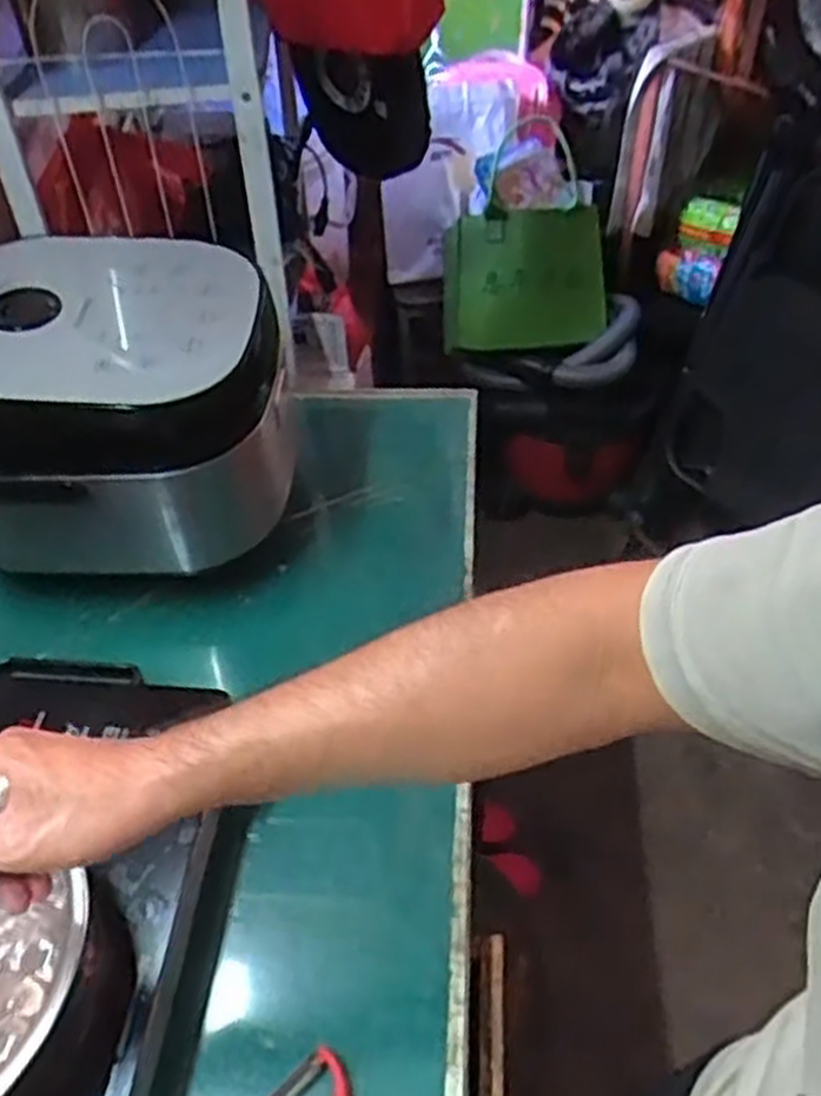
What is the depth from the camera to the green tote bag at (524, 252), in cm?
188.9
